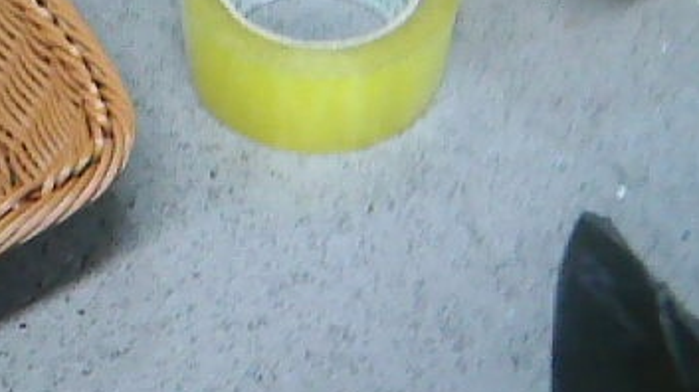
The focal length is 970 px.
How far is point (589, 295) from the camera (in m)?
0.098
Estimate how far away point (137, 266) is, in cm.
34.9
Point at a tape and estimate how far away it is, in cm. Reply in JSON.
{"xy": [321, 0], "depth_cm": 43.9}
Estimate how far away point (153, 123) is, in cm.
39.1
